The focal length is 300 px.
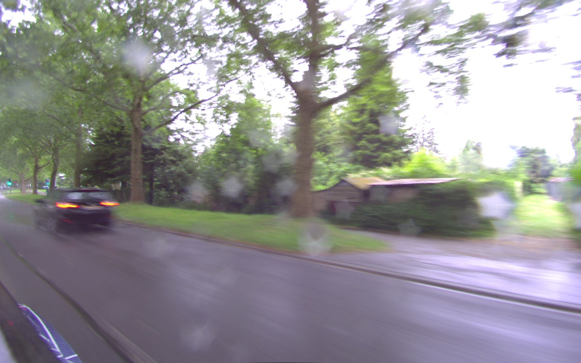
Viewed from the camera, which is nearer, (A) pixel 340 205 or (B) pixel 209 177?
(A) pixel 340 205

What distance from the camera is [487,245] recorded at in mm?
10148

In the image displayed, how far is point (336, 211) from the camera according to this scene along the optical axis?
1626 centimetres

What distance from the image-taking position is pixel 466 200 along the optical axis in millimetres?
12235

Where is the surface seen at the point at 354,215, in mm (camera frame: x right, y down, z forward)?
(3414, 1720, 15139)

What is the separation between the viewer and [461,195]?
12298 mm

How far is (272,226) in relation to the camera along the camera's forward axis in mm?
9629

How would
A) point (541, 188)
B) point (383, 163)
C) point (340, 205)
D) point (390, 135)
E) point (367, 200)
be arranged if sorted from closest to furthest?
point (367, 200) → point (340, 205) → point (383, 163) → point (390, 135) → point (541, 188)

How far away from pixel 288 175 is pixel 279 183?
749 mm

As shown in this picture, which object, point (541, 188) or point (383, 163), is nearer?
point (383, 163)

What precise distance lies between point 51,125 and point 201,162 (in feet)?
49.8

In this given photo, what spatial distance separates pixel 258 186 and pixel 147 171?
16.3 meters

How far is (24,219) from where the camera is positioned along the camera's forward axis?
14.4 meters

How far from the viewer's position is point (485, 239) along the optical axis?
11424 mm

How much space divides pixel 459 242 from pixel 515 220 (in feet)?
22.3

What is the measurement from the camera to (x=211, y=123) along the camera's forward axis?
990 inches

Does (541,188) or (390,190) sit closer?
(390,190)

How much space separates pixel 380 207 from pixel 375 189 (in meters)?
1.77

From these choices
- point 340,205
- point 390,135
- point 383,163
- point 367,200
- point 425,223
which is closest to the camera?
point 425,223

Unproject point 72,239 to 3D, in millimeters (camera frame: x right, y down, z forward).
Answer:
(-6047, 1637, 8568)

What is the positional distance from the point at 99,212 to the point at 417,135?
31.2 metres

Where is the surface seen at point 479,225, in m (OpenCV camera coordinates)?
(7.84, 1.79, 12.21)

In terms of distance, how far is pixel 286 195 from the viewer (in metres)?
17.8
